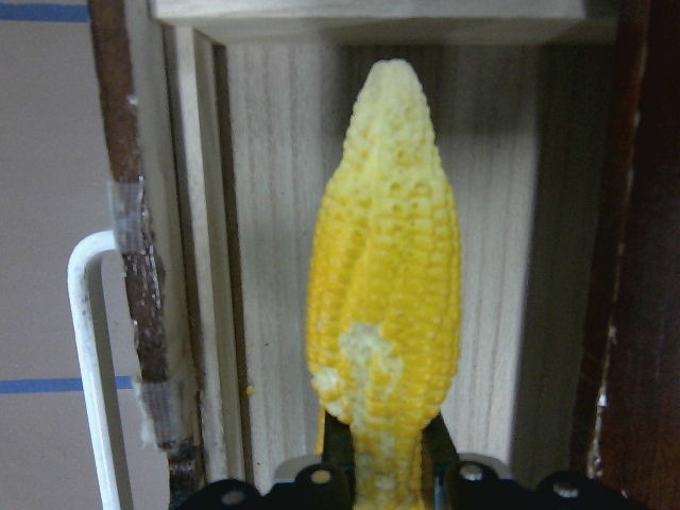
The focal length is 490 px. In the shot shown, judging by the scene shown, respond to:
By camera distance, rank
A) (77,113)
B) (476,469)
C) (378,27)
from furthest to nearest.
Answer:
1. (77,113)
2. (378,27)
3. (476,469)

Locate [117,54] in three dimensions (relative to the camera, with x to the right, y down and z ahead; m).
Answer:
(-0.061, -0.055, 0.133)

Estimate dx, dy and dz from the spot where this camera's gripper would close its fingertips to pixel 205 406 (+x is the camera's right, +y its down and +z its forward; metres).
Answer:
(-0.063, -0.002, 0.023)

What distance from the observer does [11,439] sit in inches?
13.65

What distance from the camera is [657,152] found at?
0.428 ft

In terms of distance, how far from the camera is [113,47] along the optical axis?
132 millimetres

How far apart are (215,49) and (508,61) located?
0.12 metres

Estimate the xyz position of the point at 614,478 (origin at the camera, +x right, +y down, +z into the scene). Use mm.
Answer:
(84, 69, 152)

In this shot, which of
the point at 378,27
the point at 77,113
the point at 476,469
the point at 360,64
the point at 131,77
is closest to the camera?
the point at 476,469

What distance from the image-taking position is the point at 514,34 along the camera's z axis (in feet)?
0.58

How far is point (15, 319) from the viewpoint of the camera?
328 mm

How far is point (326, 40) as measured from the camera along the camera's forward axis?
0.19 meters

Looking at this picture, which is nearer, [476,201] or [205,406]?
[205,406]

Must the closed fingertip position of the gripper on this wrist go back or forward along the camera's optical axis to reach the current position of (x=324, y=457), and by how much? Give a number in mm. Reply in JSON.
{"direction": "back", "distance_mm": 35}

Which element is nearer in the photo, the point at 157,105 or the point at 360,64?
the point at 157,105

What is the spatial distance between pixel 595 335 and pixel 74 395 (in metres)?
0.34

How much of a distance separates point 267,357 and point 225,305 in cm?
3.9

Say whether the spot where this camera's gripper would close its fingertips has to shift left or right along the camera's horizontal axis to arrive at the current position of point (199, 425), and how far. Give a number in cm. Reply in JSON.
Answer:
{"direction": "left", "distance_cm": 6.5}

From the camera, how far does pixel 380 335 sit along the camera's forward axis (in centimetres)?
13.0

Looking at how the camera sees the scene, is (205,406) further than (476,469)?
Yes

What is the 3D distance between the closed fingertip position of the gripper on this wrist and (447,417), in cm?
9.5

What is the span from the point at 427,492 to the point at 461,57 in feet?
0.54

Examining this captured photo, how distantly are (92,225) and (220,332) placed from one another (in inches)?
7.20

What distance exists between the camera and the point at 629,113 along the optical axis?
0.13 m

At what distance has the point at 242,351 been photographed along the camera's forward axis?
22.1 cm

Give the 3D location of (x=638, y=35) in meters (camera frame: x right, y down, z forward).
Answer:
(0.077, -0.058, 0.128)

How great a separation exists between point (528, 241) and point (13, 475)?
15.11 inches
